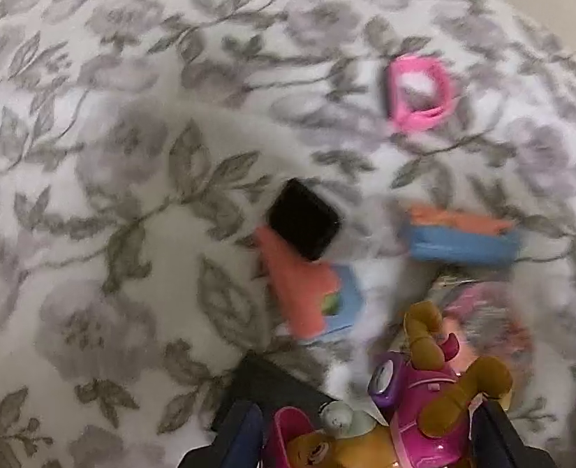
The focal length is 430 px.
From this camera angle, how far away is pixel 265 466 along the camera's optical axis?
107 millimetres

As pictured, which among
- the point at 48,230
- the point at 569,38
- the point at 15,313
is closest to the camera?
the point at 15,313

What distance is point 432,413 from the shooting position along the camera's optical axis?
93 mm

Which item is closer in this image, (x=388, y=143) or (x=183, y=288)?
(x=183, y=288)

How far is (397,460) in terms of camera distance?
0.098 meters

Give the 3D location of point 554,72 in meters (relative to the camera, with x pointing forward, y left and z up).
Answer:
(0.333, -0.243, 0.166)

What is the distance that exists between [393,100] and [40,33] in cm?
31.5

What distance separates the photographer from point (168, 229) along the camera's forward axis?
9.51 inches

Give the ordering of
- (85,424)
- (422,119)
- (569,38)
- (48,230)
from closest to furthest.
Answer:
(85,424), (48,230), (422,119), (569,38)

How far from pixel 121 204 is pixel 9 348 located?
0.357ft

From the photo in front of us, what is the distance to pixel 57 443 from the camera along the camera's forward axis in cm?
18.8

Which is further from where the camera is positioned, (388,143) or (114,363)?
(388,143)

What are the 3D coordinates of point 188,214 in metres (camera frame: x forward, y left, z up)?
(0.246, 0.058, 0.012)

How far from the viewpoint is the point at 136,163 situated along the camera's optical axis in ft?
0.847

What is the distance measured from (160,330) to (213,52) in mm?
206

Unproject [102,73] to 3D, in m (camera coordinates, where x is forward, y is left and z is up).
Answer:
(0.292, 0.145, 0.125)

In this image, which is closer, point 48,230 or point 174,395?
point 174,395

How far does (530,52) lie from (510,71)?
52 millimetres

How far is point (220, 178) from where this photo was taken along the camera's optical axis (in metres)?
0.257

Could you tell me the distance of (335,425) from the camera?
103 mm

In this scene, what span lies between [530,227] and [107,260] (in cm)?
27.0

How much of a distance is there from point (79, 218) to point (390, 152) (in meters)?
0.199

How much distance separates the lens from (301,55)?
30.5 cm
